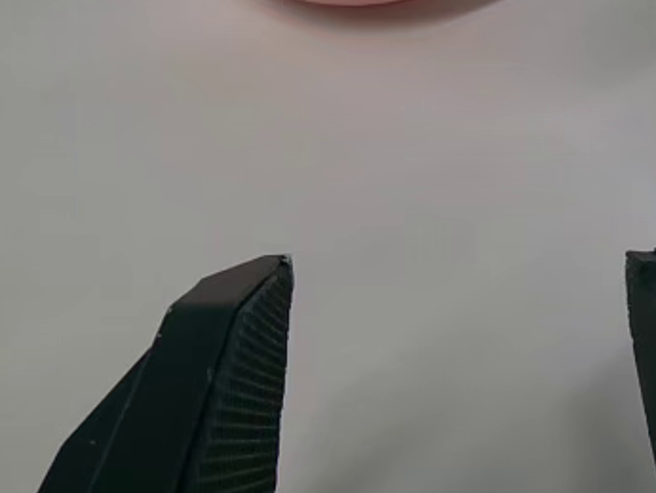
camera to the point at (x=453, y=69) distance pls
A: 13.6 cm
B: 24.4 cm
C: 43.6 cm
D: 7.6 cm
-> B
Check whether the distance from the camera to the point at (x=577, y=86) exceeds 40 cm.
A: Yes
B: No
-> B
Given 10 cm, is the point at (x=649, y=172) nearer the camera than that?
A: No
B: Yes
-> A
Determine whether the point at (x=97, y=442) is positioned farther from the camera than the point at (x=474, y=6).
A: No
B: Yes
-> A
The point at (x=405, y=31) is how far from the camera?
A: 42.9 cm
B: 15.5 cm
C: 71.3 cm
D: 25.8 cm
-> D
